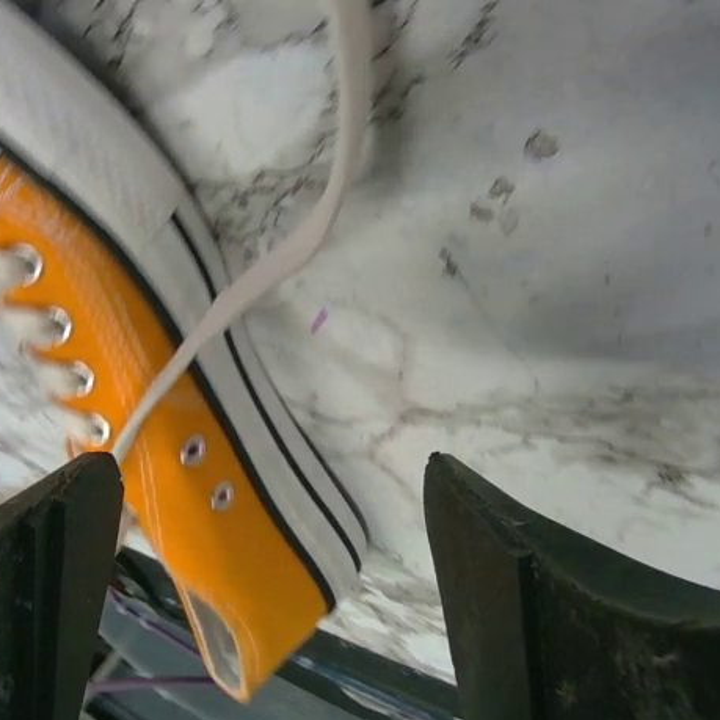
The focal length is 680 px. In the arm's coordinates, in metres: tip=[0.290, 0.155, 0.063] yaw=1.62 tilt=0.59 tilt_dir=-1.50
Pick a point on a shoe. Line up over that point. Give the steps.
Shoe: at (38, 181)
Going straight down, the gripper lands at: (385, 323)
Error right in the image ≈ -0.073 m
Error up in the image ≈ 0.037 m
Image right, in the arm's axes = (cos(yaw), sin(yaw)) = (cos(1.62), sin(1.62)) = (-0.049, 0.999)
Image up, in the arm's axes = (-sin(yaw), cos(yaw)) = (-0.999, -0.049)
Move = error right × image right + error up × image up = -0.073 × (-0.049, 0.999) + 0.037 × (-0.999, -0.049) = (-0.033, -0.075) m
New position = tip + move = (0.290, 0.155) + (-0.033, -0.075) = (0.257, 0.080) m
Length of the move = √((-0.033)² + (-0.075)²) = 0.082 m
Lined up to begin with (within 0.02 m)? 0.082 ≥ 0.02, so no
